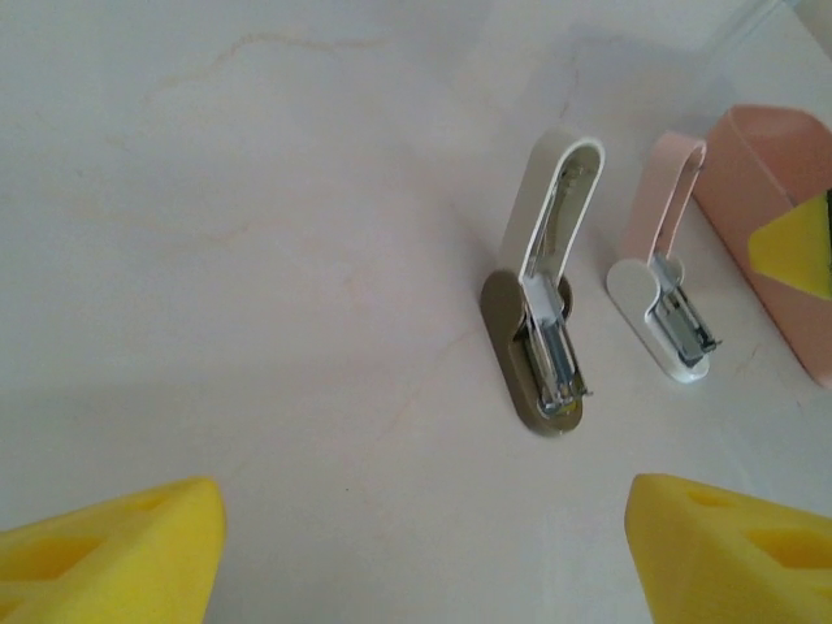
Of the olive-based stapler at (540, 377) and the shallow pink tray at (739, 176), the one closer to the gripper's fingertips is the olive-based stapler.
